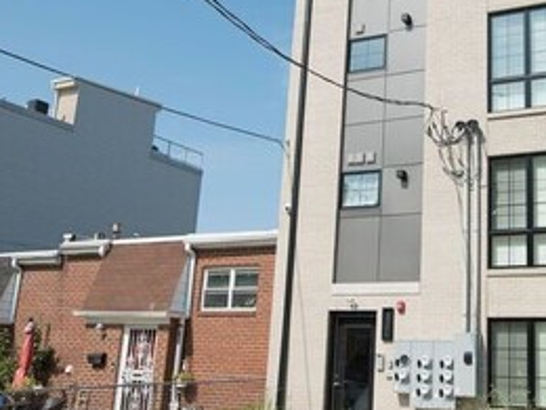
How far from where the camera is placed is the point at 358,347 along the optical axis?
51.9 ft

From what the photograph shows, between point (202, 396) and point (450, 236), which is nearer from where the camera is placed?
point (450, 236)

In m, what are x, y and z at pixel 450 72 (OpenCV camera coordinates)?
(3.78, -2.84, 15.37)

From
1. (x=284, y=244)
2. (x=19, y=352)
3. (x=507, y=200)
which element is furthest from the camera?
(x=19, y=352)

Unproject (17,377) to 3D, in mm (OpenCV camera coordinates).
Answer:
(-6311, 4321, 21228)

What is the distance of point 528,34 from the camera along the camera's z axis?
48.0 ft

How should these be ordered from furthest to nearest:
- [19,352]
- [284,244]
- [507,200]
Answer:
[19,352] > [284,244] > [507,200]

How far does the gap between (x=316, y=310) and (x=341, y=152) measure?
350cm

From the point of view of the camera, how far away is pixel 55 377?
2113 centimetres

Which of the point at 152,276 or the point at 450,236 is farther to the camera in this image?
the point at 152,276

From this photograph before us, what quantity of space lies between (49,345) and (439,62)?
42.4ft

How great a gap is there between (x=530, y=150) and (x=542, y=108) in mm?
889

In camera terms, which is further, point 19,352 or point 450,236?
point 19,352

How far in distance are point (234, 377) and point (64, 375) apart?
18.7 feet

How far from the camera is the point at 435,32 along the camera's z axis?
15762 mm

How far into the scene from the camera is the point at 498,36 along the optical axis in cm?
1502

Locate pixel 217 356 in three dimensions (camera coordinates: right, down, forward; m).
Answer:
(-1.16, 3.43, 18.03)

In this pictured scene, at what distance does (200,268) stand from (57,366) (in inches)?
200

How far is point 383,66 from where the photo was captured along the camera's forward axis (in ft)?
54.4

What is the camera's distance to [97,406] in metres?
20.1

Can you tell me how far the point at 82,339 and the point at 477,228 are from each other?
11.3m

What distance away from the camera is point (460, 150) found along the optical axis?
14.9 metres

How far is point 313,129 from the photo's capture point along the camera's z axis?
679 inches
